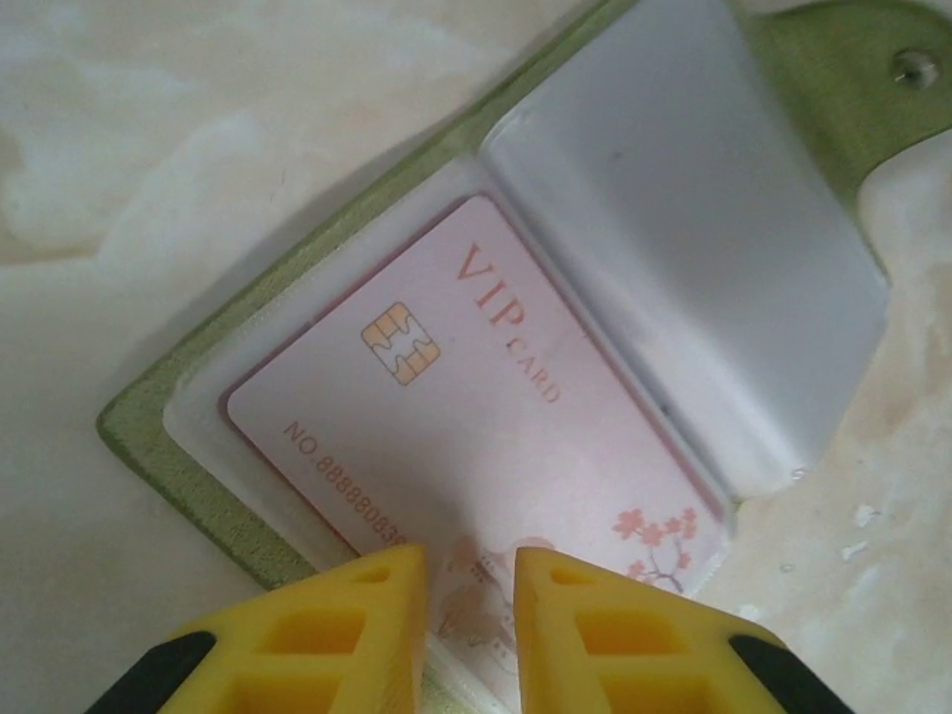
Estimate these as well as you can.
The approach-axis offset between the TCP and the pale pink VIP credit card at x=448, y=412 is 1.5 cm.
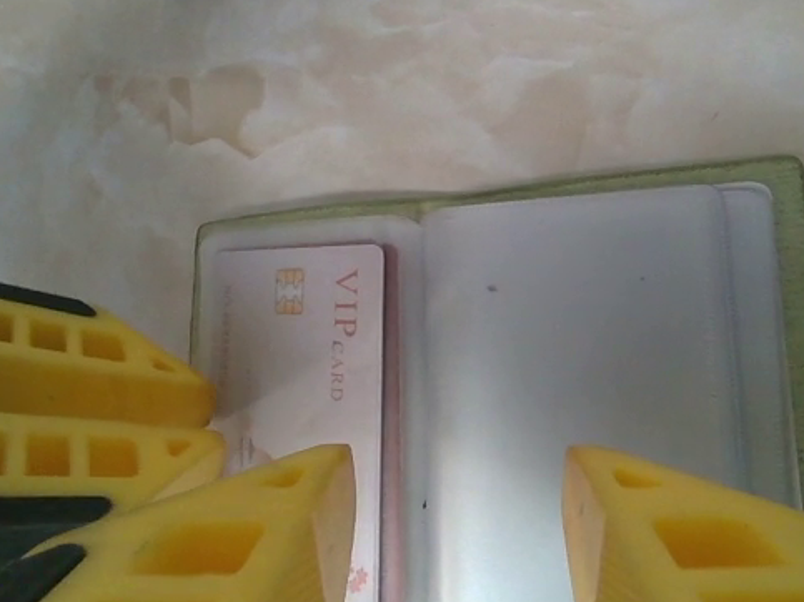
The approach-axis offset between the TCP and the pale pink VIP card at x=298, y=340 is 6.7 cm.
